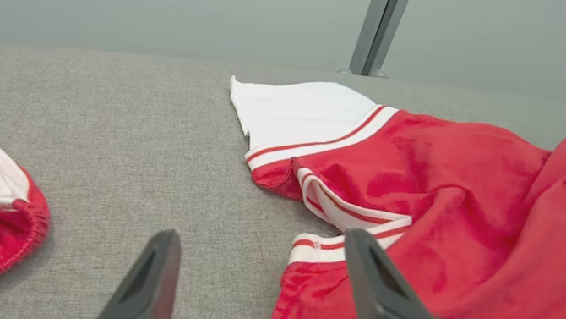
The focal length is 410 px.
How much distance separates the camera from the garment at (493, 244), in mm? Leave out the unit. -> 244
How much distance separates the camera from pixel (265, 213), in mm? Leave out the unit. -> 262
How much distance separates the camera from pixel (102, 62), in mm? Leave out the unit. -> 401
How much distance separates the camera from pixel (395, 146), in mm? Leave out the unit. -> 337
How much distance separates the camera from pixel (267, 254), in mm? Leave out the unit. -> 238
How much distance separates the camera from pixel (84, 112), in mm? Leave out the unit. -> 315
